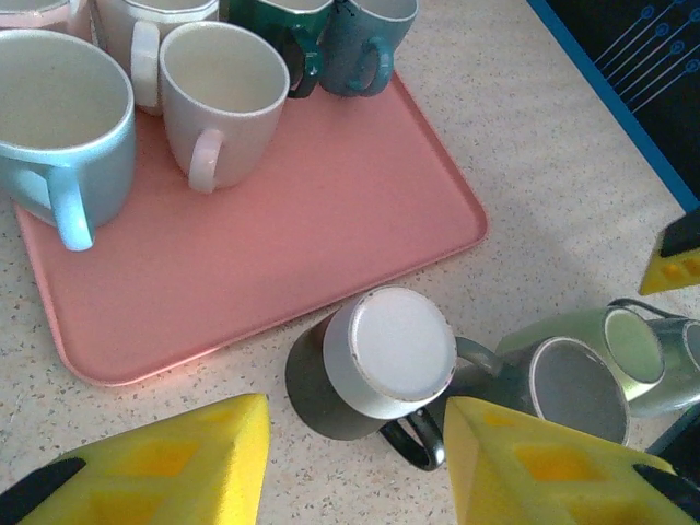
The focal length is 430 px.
Q: Which side should I shove the light blue mug near [55, 121] from, left or right, so it slides out of the frame across the closer side edge? Answer in JSON.
A: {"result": "right"}
Q: Suppose the teal mug near [372, 33] and the light blue mug near [55, 121] traded spots. Would the teal mug near [372, 33] then be farther from the camera than the light blue mug near [55, 121]? Answer in JSON.
A: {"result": "no"}
Q: Suppose a toy car drives from the cream mug near [224, 98] straight to the photo's right side. Does it have to cross the middle of the photo? Answer in JSON.
A: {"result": "yes"}
Q: If a robot mixed up left and right and fetched what it thought was the left one of the cream mug near [224, 98] and the light blue mug near [55, 121] in this image, which would it bring, the light blue mug near [55, 121] or the cream mug near [224, 98]? Answer in JSON.
A: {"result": "the cream mug"}
Q: If a depth map placed the light blue mug near [55, 121] at the distance where the teal mug near [372, 33] really is, would the mapped distance for the light blue mug near [55, 121] be too high or too low? Answer in JSON.
A: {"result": "too high"}
